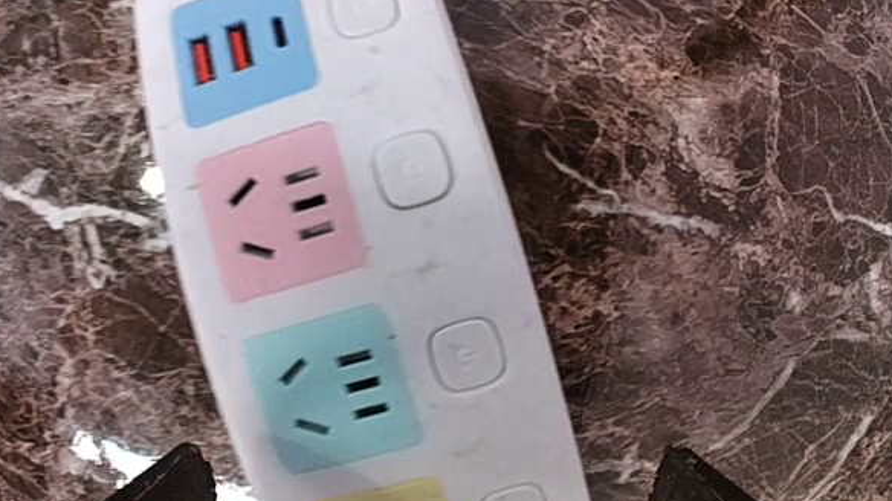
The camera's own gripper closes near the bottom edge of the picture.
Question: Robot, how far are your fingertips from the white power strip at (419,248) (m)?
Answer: Approx. 0.049 metres.

